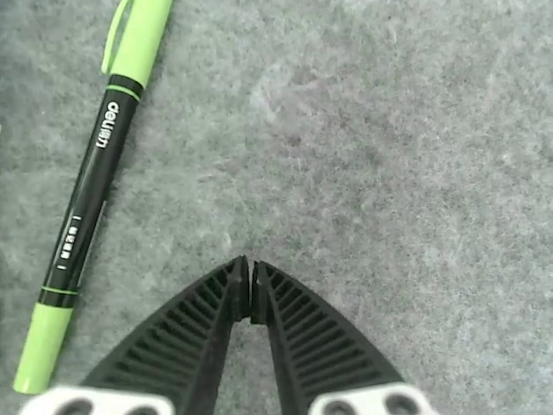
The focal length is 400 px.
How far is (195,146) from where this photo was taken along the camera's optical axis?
140 millimetres

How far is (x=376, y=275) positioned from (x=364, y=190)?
3.2cm

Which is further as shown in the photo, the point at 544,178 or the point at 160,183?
the point at 544,178

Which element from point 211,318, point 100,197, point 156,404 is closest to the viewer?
point 156,404

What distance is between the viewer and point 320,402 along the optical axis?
2.86 inches

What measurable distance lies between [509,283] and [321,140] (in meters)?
0.094

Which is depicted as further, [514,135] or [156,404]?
[514,135]

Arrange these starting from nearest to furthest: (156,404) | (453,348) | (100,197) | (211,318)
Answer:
(156,404)
(211,318)
(100,197)
(453,348)

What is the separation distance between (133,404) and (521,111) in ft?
0.586

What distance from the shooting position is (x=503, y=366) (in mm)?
153

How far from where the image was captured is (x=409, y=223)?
152 mm

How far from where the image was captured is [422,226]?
15.3cm

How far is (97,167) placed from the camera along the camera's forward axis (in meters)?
0.128

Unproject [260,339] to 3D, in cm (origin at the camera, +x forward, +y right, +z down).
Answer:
(13.6, -0.6, 4.5)

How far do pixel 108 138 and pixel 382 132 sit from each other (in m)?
0.099

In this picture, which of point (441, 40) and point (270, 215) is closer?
point (270, 215)

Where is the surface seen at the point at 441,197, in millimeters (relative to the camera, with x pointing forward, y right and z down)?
(156, 65, -4)

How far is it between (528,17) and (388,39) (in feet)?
0.231

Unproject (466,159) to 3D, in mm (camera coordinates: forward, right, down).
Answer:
(160, 77, -20)

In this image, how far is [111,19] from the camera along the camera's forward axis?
0.141 m

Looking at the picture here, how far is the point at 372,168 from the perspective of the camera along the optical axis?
15.2cm

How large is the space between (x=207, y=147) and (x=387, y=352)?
0.099 metres

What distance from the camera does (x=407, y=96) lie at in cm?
15.8
